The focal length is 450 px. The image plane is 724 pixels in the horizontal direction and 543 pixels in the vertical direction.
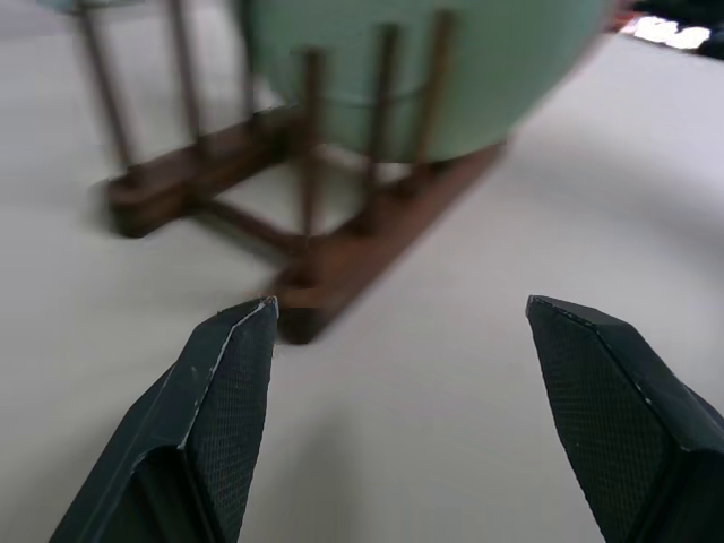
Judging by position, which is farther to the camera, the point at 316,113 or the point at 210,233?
the point at 210,233

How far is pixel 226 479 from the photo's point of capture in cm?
6.8

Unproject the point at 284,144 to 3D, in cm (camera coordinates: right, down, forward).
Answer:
(-4.5, -7.5, 25.7)

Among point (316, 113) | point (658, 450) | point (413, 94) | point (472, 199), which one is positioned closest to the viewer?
point (658, 450)

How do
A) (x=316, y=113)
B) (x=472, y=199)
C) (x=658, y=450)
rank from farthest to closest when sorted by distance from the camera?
(x=472, y=199), (x=316, y=113), (x=658, y=450)

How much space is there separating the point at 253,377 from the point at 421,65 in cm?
14.2

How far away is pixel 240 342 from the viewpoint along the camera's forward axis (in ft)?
0.259

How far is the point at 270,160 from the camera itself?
0.252m

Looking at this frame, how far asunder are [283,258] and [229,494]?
5.57 inches

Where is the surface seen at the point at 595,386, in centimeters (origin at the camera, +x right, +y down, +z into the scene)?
(3.9, 1.9, 7.4)

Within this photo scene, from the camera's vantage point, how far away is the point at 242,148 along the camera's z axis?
0.233m

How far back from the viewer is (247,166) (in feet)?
0.783

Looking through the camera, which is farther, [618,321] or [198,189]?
[198,189]

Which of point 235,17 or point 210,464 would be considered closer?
point 210,464

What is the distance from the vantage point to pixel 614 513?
0.070 meters

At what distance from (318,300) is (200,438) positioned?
0.103 metres

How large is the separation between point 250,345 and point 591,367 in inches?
2.40

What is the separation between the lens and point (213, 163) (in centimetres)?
22.1

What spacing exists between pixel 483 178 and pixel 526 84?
0.323 ft

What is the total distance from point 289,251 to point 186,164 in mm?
74

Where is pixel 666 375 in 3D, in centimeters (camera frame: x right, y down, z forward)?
(4.6, 1.5, 6.6)

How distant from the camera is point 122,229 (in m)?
0.201

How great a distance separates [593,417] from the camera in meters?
0.075
